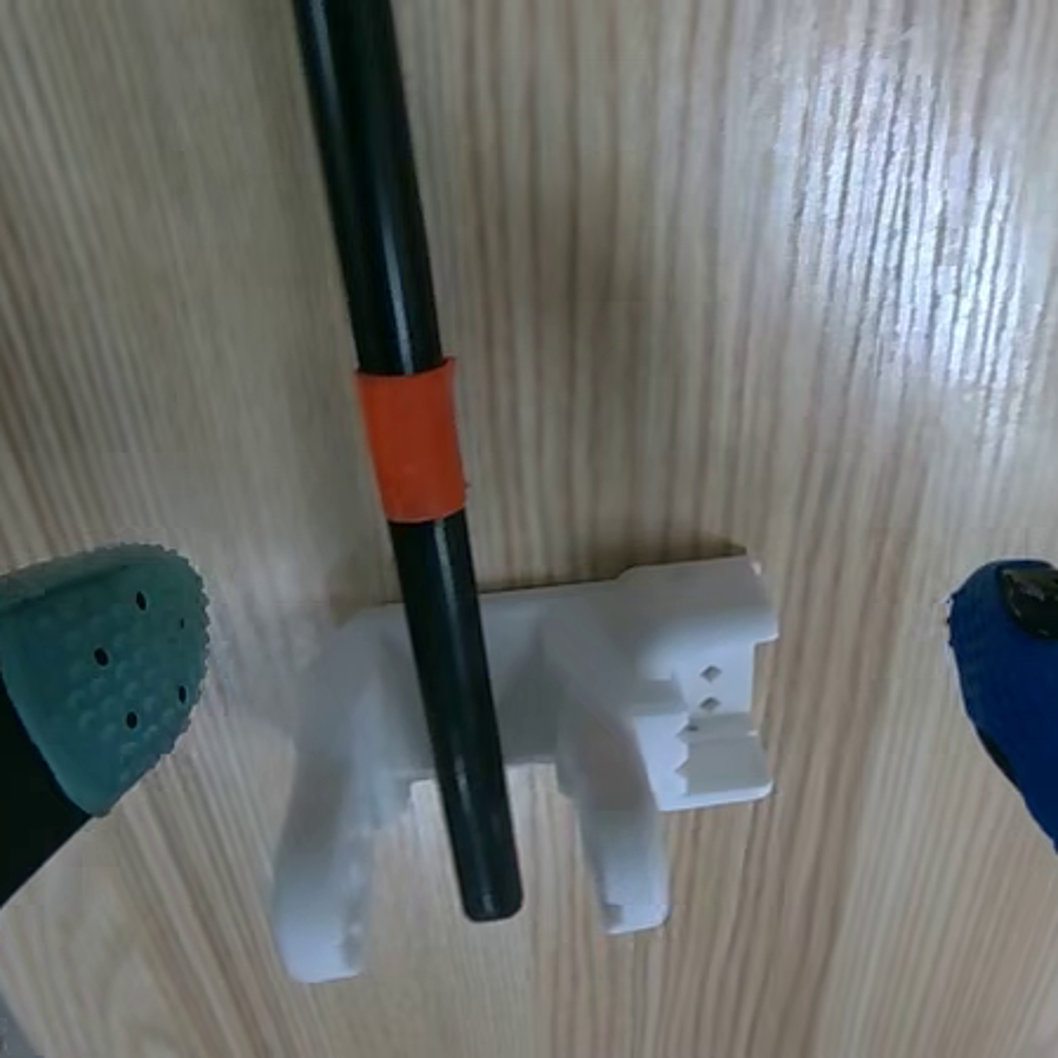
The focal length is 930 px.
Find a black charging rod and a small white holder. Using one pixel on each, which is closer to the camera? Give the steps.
Black charging rod: pixel (404, 307), depth ~ 11.7 cm
Small white holder: pixel (658, 684), depth ~ 16.1 cm
Comparison: 11.7 < 16.1
Closer to the camera: black charging rod
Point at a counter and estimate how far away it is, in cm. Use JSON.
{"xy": [931, 283], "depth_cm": 15.7}
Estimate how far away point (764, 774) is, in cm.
18.4
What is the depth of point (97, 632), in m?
0.092
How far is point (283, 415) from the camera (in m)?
0.151
